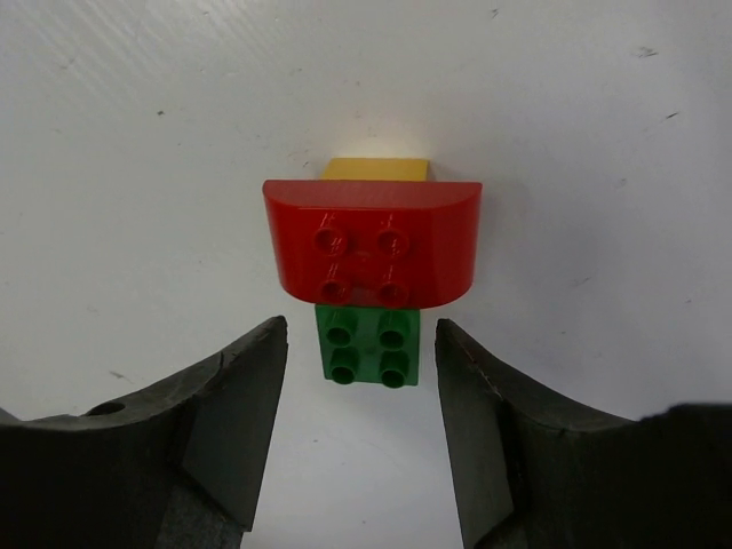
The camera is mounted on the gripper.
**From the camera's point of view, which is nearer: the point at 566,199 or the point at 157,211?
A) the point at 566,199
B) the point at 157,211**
A

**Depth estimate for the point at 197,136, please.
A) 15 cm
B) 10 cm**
A

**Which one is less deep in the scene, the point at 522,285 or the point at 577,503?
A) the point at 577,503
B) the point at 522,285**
A

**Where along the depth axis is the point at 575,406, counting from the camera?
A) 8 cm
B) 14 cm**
A

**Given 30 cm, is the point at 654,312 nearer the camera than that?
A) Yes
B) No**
A

